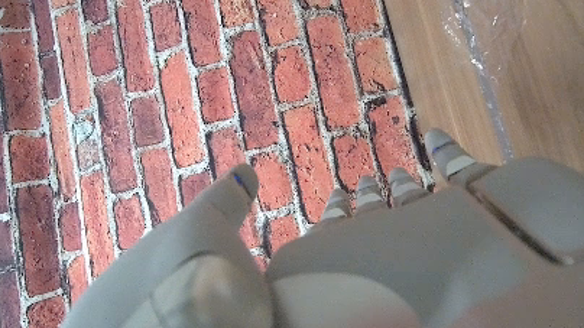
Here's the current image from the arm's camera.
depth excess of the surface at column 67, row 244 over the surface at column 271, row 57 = 11.7 centimetres
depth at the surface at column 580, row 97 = 13.9 centimetres
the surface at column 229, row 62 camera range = 56.0 centimetres
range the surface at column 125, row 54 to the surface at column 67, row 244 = 35.1 centimetres
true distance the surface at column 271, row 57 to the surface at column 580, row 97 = 46.1 centimetres
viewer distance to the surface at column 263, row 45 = 54.6 centimetres
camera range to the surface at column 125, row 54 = 60.7 centimetres
